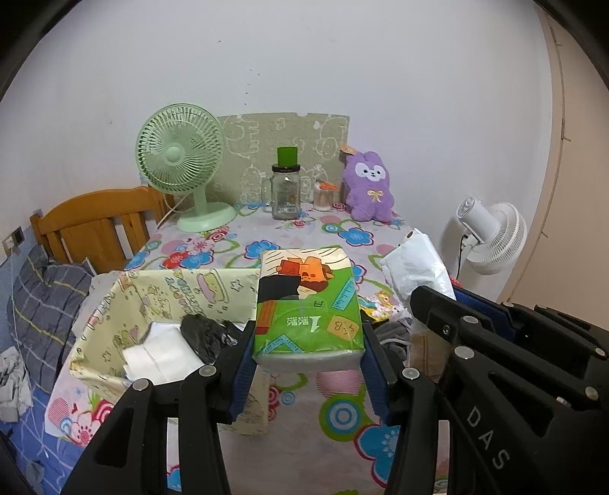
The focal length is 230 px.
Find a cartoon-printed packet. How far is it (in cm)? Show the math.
Pixel: (307, 312)
Endpoints: (256, 312), (358, 308)
Size in the image = sqrt((358 - 256)**2 + (312 - 308)**2) = 102 px
Real size ~ 5.1 cm
Depth = focal length * real size / size in the image = 230 * 5.1 / 102 = 11.5 cm
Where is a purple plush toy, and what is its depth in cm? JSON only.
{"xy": [364, 176], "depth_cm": 59.4}
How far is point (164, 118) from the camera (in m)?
0.352
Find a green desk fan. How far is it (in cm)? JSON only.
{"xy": [180, 141], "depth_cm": 38.5}
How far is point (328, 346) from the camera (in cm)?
10.0
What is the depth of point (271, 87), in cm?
51.8
